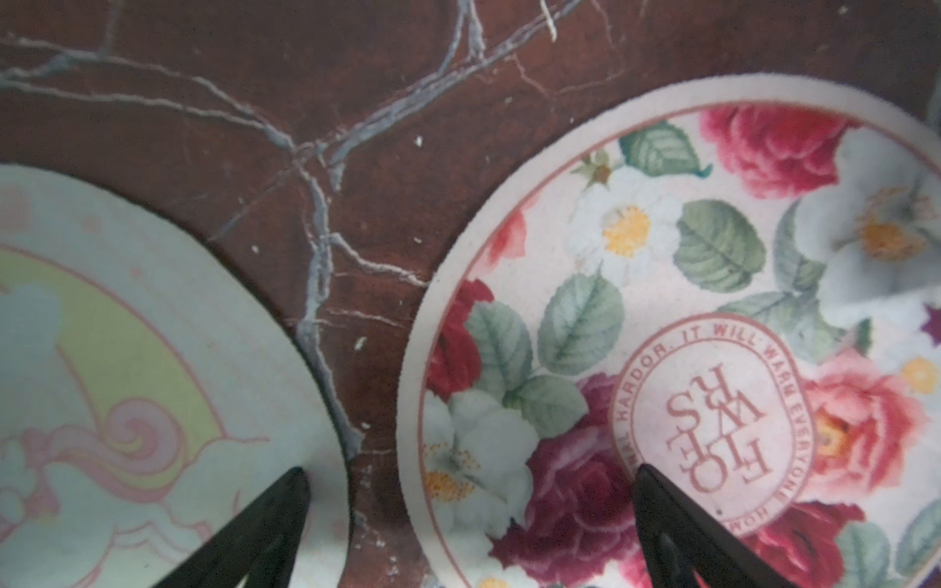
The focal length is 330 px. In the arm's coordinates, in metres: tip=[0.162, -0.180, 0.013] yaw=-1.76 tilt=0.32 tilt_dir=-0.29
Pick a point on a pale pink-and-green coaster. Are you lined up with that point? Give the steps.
Pale pink-and-green coaster: pixel (101, 356)
Spot straight below the gripper: (469, 473)
Offset right in the image ≈ -0.101 m
Offset up in the image ≈ 0.034 m
Image right, in the arm's axes = (cos(yaw), sin(yaw)) = (cos(-1.76), sin(-1.76)) = (-0.188, -0.982)
Image up, in the arm's axes = (-sin(yaw), cos(yaw)) = (0.982, -0.188)
Move = offset right * image right + offset up * image up = -0.101 * (-0.188, -0.982) + 0.034 * (0.982, -0.188) = (0.052, 0.093) m
New position = tip + move = (0.162, -0.180) + (0.052, 0.093) = (0.214, -0.087) m
Distance to move = sqrt(0.052^2 + 0.093^2) = 0.107 m
Lined up (within 0.02 m)? 0.107 >= 0.02, so no
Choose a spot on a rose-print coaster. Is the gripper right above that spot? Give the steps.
Rose-print coaster: pixel (714, 255)
Spot straight below the gripper: (469, 473)
Offset right in the image ≈ 0.066 m
Offset up in the image ≈ 0.060 m
Image right, in the arm's axes = (cos(yaw), sin(yaw)) = (cos(-1.76), sin(-1.76)) = (-0.188, -0.982)
Image up, in the arm's axes = (-sin(yaw), cos(yaw)) = (0.982, -0.188)
Move = offset right * image right + offset up * image up = 0.066 * (-0.188, -0.982) + 0.060 * (0.982, -0.188) = (0.047, -0.076) m
New position = tip + move = (0.162, -0.180) + (0.047, -0.076) = (0.209, -0.256) m
Distance to move = sqrt(0.047^2 + (-0.076)^2) = 0.089 m
Lined up (within 0.02 m)? 0.089 >= 0.02, so no
